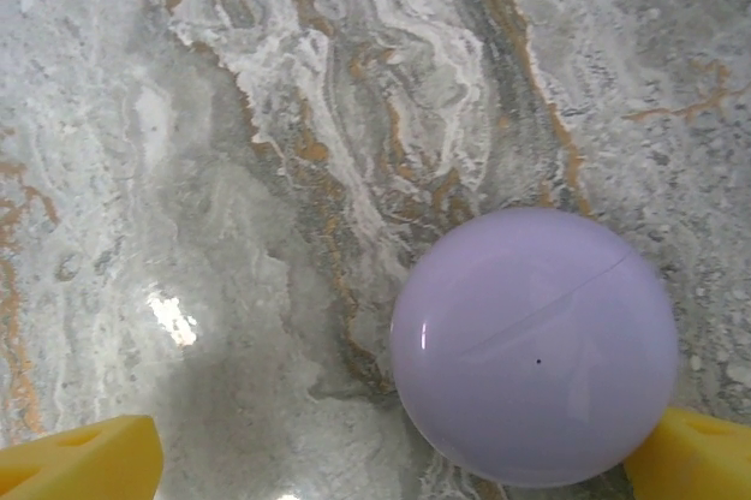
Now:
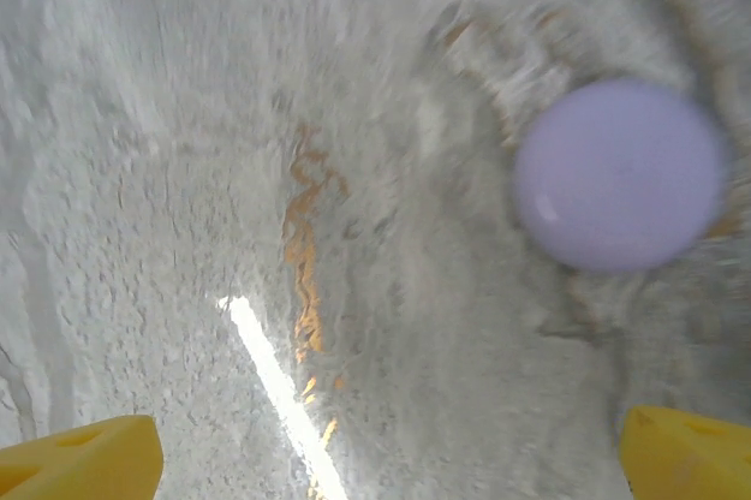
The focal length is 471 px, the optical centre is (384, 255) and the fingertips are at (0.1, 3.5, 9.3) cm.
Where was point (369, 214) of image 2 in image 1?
[86, 247]
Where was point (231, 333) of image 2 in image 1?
out of view
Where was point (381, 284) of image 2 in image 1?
[109, 338]
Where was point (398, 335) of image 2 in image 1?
[136, 406]
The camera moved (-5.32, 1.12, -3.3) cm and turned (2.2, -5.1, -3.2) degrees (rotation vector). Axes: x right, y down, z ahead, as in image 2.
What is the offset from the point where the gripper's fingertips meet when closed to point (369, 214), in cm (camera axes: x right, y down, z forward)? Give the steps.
Match in image 1: (86, 247)
Lens distortion: small
With the camera's turn undone = (86, 247) rotated by (-2.2, 5.1, 3.2) degrees = (142, 250)
Parallax in x = 142 − 369 = -227 px
Pixels from centre = 142 − 384 = -242 px
Depth = (focal length × move right − pixels from centre × move ahead) / parallax = (471 × (-5.32) − (-242) × (-3.3)) / (-227) = (-2505.72 − 798.6) / (-227) = -3304.32 / (-227) = 14.6 cm
Right of the camera = (x − centre x) × depth / focal length = (369 − 384) × 14.6 / 471 = -0.5 cm
Down from the camera = (y − centre y) × depth / focal length = (214 − 255) × 14.6 / 471 = -1.3 cm
Offset = (right, down, depth) − fingertips = (-0.5, -1.3, 14.6) − (0.1, 3.5, 9.3) = (-0.6, -4.8, 5.3) cm
Between the fingers? no
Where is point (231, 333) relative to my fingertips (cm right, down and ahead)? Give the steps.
Match in image 1: out of view, so can't triangulate
Depth by eye ≈ 15.2 cm
Right of the camera = (x − centre x) × depth / focal length = (231 − 384) × 15.2 / 471 = -4.9 cm
Down from the camera = (y − centre y) × depth / focal length = (333 − 255) × 15.2 / 471 = 2.5 cm
Offset = (right, down, depth) − fingertips = (-4.9, 2.5, 15.2) − (0.1, 3.5, 9.3) = (-5.0, -1.0, 5.9) cm
Between the fingers? no
